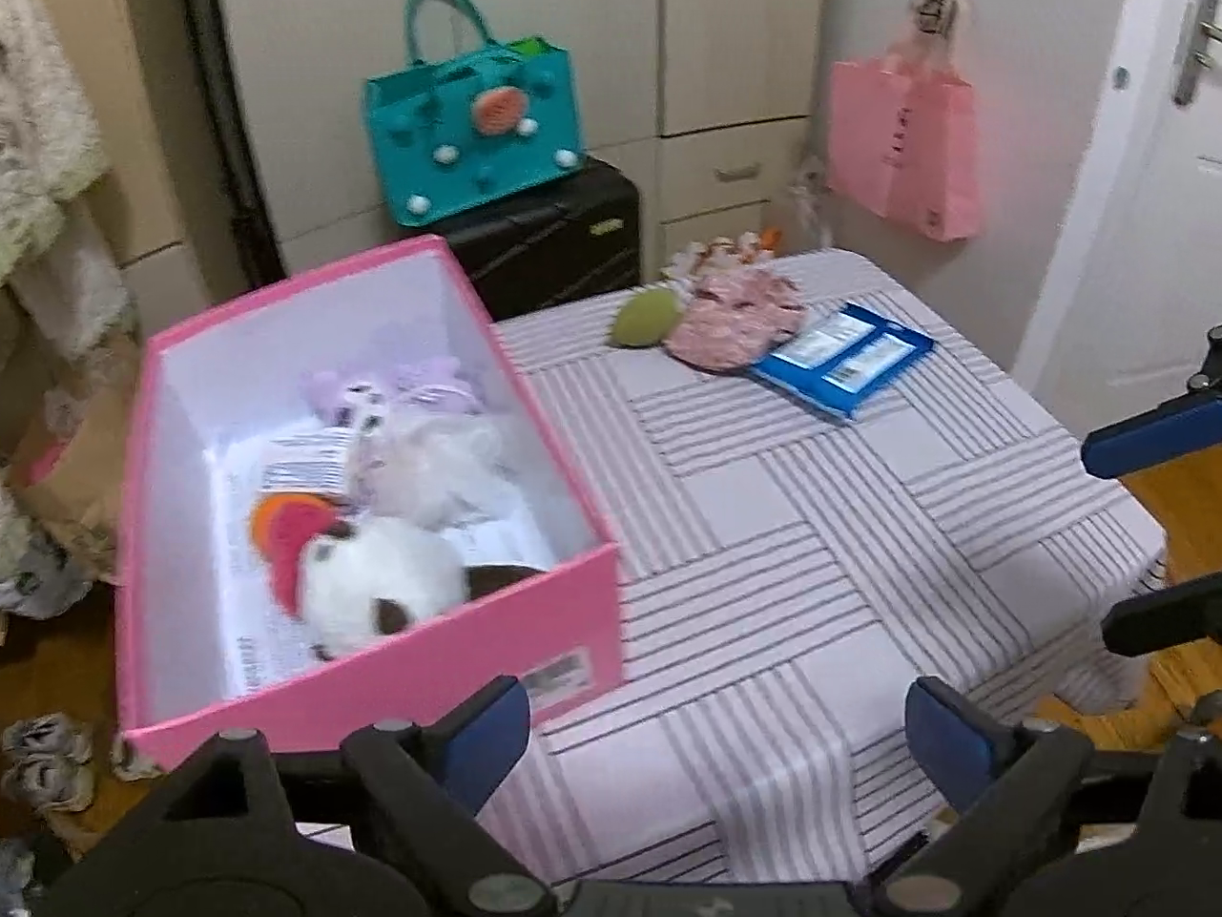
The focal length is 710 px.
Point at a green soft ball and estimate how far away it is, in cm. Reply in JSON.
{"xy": [652, 313], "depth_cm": 48.3}
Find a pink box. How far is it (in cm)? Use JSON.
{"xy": [202, 640], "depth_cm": 29.0}
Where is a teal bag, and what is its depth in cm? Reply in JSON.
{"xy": [477, 128], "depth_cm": 79.7}
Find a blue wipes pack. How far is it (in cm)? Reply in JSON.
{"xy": [848, 352], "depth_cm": 48.1}
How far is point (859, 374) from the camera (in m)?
0.464
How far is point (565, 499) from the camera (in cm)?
29.3
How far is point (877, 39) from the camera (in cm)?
102.2
